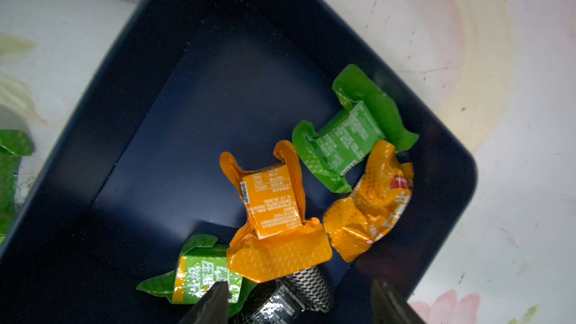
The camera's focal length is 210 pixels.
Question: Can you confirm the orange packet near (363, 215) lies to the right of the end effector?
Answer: Yes

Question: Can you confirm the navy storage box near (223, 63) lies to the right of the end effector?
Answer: No

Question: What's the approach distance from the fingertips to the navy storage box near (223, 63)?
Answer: 0.090 metres

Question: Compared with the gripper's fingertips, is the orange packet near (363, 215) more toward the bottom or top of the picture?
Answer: Top

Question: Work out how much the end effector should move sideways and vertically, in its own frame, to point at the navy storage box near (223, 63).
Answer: Left 0.050 metres, up 0.084 metres

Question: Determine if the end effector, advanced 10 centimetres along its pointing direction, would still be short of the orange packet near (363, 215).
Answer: No

